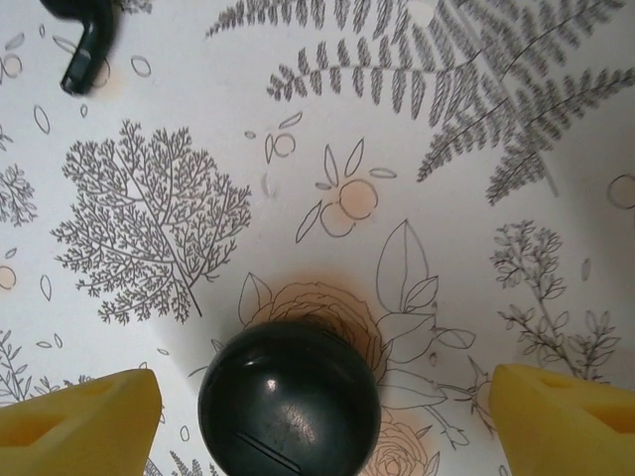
> Hey, the gripper's getting a bit close to the black earbud — which way should it scoot sideways to back off?
Right.
> Seen from the wrist camera, is moving the round black charging case at pixel x=288, y=402 toward the black earbud a move to the right or to the left?
Left.
> In the photo, which way is toward the black earbud for the gripper, vertically speaking?
Up.
